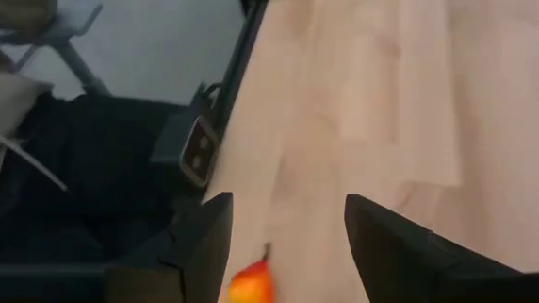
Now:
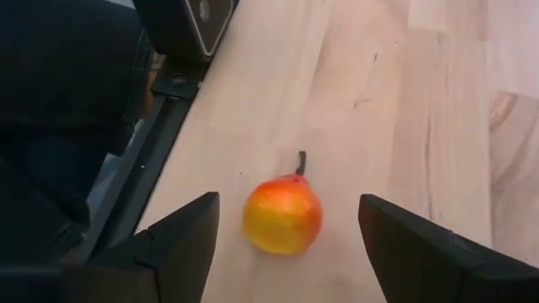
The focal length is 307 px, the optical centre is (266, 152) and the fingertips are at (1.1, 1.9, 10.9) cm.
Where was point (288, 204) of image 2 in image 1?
[252, 287]
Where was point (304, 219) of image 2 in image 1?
[263, 295]
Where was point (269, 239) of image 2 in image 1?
out of view
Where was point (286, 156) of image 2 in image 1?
[257, 247]
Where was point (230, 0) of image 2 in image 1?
[214, 143]
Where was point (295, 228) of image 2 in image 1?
[258, 302]
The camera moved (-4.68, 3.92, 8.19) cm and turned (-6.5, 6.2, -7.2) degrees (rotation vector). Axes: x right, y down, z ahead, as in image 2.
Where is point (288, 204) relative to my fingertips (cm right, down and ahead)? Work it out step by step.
In image 1: (252, 287)
Lens distortion: small
With the camera's turn undone = (252, 287) rotated by (6.5, -6.2, 7.2) degrees = (205, 244)
Shift in x = 205 - 288 = -83 px
Pixels from centre = 205 - 266 = -61 px
Depth = (focal length × move right - pixels from centre × move ahead) / shift = (307 × (-4.68) - (-61) × 8.19) / (-83) = (-1436.76 - (-499.59)) / (-83) = -937.17 / (-83) = 11.3 cm
Right of the camera = (x - centre x) × depth / focal length = (288 - 266) × 11.3 / 307 = 0.8 cm
Down from the camera = (y - centre y) × depth / focal length = (204 - 152) × 11.3 / 307 = 1.9 cm
From the fingertips = (right, down, depth) - fingertips = (0.8, 1.9, 11.3) - (1.1, 1.9, 10.9) = (-0.3, 0.0, 0.4) cm
Would closing now pinch that exact spot? yes
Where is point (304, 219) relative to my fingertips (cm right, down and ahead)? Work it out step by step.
In image 1: (263, 295)
Lens distortion: small
With the camera's turn undone = (263, 295) rotated by (6.5, -6.2, 7.2) degrees = (215, 252)
Shift in x = 215 - 304 = -89 px
Pixels from centre = 215 - 266 = -51 px
Depth = (focal length × move right - pixels from centre × move ahead) / shift = (307 × (-4.68) - (-51) × 8.19) / (-89) = (-1436.76 - (-417.69)) / (-89) = -1019.07 / (-89) = 11.5 cm
Right of the camera = (x - centre x) × depth / focal length = (304 - 266) × 11.5 / 307 = 1.4 cm
Down from the camera = (y - centre y) × depth / focal length = (219 - 152) × 11.5 / 307 = 2.5 cm
From the fingertips = (right, down, depth) - fingertips = (1.4, 2.5, 11.5) - (1.1, 1.9, 10.9) = (0.3, 0.6, 0.6) cm
Would closing now pinch that exact spot? yes
